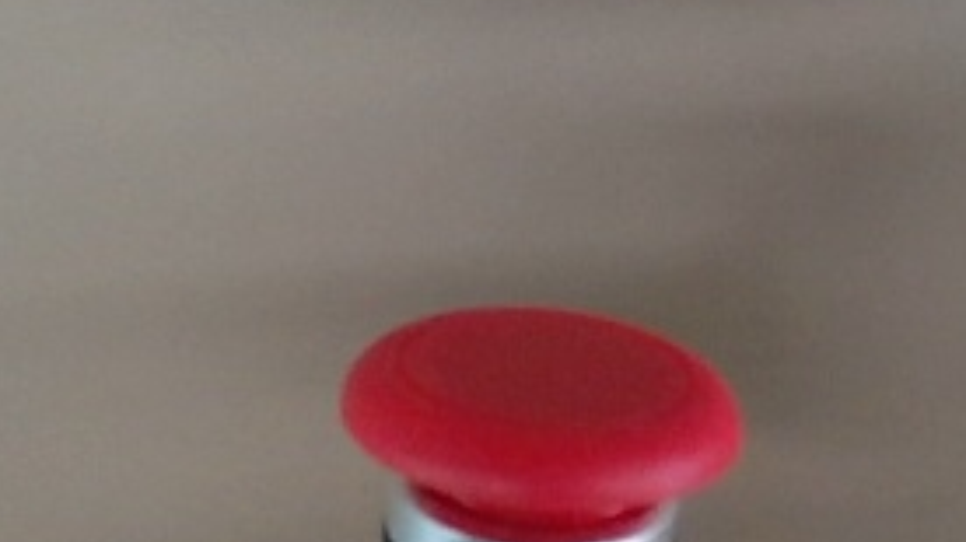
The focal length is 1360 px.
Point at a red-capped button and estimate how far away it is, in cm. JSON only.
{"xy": [537, 428], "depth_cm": 12.9}
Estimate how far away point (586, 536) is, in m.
0.128
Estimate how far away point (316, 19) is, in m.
0.325
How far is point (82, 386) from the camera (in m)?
0.363
